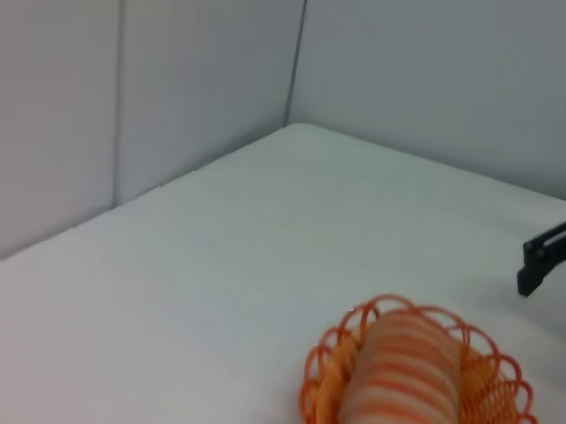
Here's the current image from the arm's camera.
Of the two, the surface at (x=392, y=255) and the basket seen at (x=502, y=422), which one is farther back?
The surface at (x=392, y=255), it's more distant.
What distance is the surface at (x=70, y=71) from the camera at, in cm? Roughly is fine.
Approximately 47 cm.
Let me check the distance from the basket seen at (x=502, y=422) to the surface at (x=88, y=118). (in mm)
Approximately 355 mm.
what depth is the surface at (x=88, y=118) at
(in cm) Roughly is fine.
It's 51 cm away.
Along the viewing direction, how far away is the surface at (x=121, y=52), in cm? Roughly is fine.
51 cm from the camera.
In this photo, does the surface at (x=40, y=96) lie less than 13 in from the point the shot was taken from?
No
